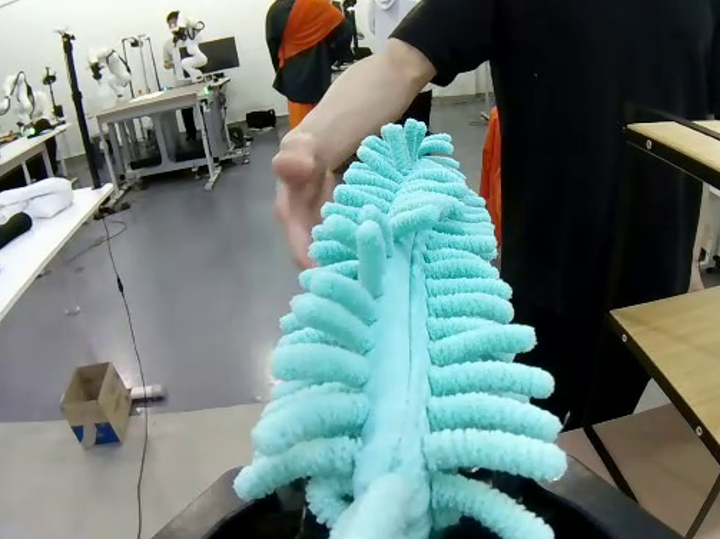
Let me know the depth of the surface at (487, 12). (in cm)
roughly 57.4 cm

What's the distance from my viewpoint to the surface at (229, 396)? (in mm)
roughly 1974 mm

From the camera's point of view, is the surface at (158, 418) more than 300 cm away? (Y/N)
N

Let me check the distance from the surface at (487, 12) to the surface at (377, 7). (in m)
roughly 2.660 m

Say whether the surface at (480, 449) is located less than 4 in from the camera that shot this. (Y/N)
Y

